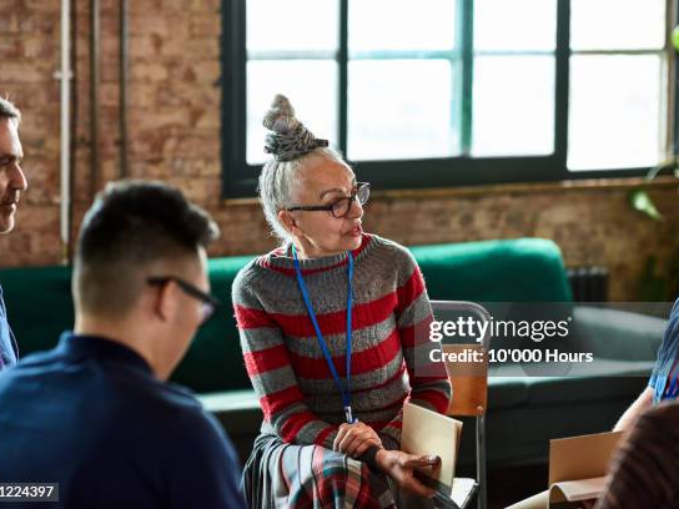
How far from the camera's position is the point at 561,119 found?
5975mm

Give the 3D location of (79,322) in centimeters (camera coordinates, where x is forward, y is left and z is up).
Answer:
(179, 38, -10)

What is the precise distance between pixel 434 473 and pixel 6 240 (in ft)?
9.25

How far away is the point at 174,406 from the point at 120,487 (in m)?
0.13

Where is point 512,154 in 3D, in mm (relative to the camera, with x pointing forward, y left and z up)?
(5937, -837, 487)

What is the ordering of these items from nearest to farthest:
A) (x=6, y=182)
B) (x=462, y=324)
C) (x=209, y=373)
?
(x=6, y=182)
(x=462, y=324)
(x=209, y=373)

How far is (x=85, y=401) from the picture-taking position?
1.68 m

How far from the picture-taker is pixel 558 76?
5.94m

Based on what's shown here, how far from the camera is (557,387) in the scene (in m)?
4.86

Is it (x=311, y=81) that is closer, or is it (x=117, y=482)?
(x=117, y=482)

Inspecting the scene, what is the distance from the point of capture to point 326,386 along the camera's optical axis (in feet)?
9.75

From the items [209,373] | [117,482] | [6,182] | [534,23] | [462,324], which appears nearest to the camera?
[117,482]

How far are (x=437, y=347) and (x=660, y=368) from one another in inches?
22.5

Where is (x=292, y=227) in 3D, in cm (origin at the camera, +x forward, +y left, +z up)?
(304, 12, 7)

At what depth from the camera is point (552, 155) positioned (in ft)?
19.7

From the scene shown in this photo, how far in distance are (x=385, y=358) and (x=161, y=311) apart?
1.28m

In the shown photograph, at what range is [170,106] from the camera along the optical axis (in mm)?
5164

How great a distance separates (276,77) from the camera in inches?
215

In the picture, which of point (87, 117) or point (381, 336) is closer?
point (381, 336)

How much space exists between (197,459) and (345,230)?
1394mm

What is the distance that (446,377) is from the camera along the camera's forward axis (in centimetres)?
309

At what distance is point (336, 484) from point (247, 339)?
1.37 ft
